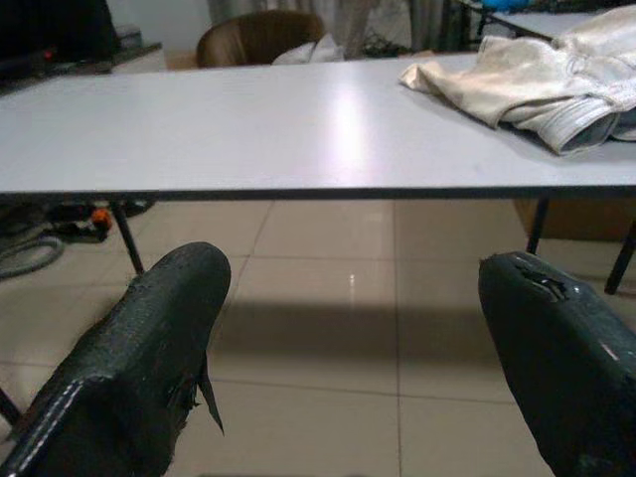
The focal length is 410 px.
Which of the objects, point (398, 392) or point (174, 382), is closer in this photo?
point (174, 382)

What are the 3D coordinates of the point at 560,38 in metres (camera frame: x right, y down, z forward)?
(0.360, -0.298, 0.602)

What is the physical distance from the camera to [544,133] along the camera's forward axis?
1.472 ft

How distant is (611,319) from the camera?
0.066 m

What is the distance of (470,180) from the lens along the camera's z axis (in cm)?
41.0

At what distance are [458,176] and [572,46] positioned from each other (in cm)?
32.4

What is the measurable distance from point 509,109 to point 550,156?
0.307 feet

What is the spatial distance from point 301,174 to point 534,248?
1.055m

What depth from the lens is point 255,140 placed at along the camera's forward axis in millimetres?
540

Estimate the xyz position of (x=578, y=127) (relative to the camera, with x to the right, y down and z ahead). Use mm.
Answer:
(268, -114, 417)

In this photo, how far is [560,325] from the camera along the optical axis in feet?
0.224

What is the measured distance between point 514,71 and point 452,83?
0.322 feet

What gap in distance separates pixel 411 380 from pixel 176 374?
39.10 inches

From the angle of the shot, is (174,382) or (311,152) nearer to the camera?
(174,382)

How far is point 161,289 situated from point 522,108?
52.1 cm

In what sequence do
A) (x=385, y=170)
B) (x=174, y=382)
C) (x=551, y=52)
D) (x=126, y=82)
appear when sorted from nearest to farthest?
(x=174, y=382)
(x=385, y=170)
(x=551, y=52)
(x=126, y=82)

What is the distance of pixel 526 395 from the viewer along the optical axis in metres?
0.079

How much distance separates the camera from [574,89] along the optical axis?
466 mm

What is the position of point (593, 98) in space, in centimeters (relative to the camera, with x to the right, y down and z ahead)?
(29.3, -14.9, 43.1)

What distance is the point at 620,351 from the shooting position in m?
0.060

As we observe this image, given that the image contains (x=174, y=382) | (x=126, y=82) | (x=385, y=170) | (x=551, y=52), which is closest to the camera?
(x=174, y=382)

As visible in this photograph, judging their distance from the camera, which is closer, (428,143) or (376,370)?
(428,143)

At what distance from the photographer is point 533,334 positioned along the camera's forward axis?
0.247 feet
